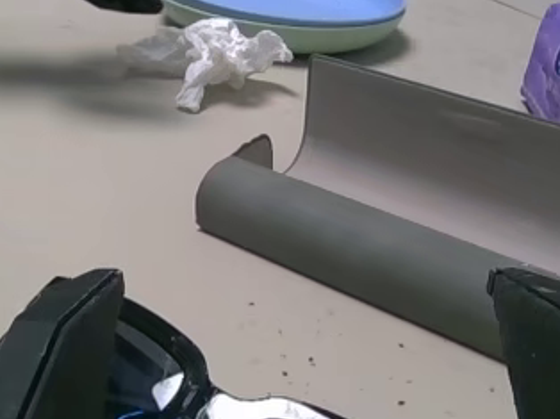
I'd like the distance from the camera to point (x=227, y=361).
A. 21.1 cm B. 10.9 cm C. 40.9 cm
A.
How big is the depth gap between point (x=65, y=236) and point (x=359, y=400)?
A. 9.2 cm B. 5.0 cm
B.
i need the depth for point (x=65, y=241)
A. 7.9 cm B. 25.3 cm C. 14.2 cm
B.
Could you tell me how far apart point (x=65, y=241) and point (x=205, y=45) really are?
A. 9.9 cm B. 18.8 cm
B.
Is point (x=205, y=45) nearer to the camera than point (x=312, y=305), or the other way round?
A. point (x=312, y=305) B. point (x=205, y=45)
A.
please estimate depth for point (x=213, y=403)
A. 38.6 cm B. 8.1 cm C. 17.7 cm
C.
Can you measure point (x=227, y=361) to point (x=359, y=400)?
A. 4.1 cm B. 2.6 cm
A.
